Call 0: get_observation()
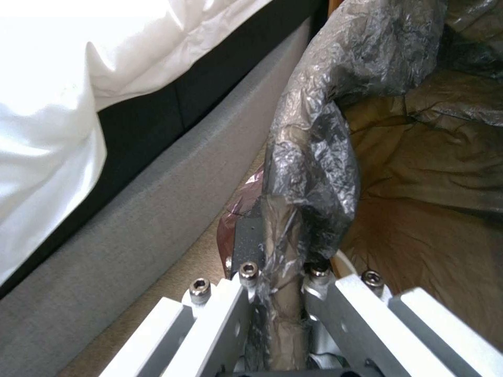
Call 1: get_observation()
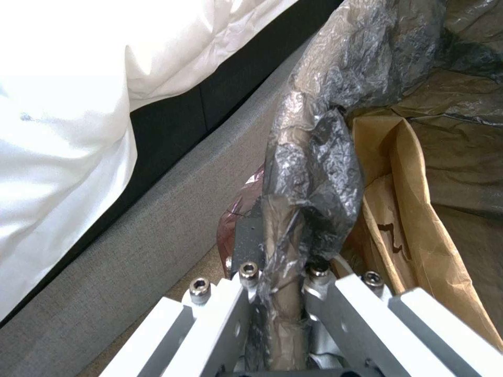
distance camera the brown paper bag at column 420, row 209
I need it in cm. 16.6 cm
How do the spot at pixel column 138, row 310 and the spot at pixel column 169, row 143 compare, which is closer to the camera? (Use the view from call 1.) the spot at pixel column 169, row 143
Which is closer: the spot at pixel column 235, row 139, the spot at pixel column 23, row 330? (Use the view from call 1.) the spot at pixel column 23, row 330
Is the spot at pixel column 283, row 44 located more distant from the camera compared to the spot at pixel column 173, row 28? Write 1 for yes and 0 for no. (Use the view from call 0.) 1
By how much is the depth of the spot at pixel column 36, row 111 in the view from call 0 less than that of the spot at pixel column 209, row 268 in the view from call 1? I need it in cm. 39.0 cm
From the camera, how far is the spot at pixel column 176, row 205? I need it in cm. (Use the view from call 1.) 51.3 cm
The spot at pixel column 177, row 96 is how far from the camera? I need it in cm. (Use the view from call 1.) 42.1 cm
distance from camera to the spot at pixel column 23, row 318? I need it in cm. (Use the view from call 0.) 37.0 cm
